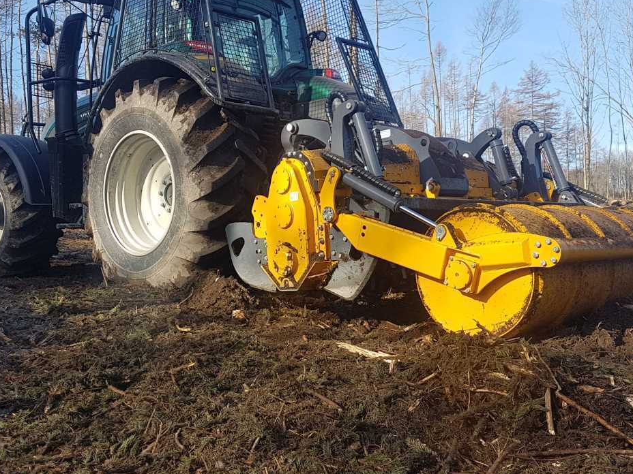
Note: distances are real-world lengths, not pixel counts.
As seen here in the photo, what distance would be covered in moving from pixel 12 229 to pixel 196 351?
3943 mm

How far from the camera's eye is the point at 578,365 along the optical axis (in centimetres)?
300

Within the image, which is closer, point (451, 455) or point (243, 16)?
point (451, 455)

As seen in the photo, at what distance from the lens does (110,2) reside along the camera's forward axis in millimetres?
6374

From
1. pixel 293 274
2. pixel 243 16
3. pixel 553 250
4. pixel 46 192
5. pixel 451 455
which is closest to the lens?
pixel 451 455

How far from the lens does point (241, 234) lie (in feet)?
14.8

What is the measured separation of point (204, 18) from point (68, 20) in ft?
7.32

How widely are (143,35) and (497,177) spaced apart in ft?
11.1

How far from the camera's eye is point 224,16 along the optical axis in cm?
496

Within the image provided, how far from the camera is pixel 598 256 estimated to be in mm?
3538

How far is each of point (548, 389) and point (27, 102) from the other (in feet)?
20.4

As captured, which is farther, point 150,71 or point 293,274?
point 150,71

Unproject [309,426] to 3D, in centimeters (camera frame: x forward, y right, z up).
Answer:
(262, -3, -81)

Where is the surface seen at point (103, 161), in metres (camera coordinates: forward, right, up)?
(5.32, -1.87, 0.66)

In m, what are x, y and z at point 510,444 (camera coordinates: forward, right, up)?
(2.41, 0.76, -0.82)

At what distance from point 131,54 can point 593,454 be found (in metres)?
4.91

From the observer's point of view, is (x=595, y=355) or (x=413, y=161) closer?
(x=595, y=355)

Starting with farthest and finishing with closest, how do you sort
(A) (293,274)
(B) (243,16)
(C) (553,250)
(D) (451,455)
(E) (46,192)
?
(E) (46,192)
(B) (243,16)
(A) (293,274)
(C) (553,250)
(D) (451,455)

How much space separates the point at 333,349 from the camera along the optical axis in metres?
3.71

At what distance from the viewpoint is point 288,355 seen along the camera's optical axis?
3608mm

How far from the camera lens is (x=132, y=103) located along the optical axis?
16.4ft

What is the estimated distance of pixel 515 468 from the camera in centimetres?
226

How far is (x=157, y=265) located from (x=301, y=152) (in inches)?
61.2
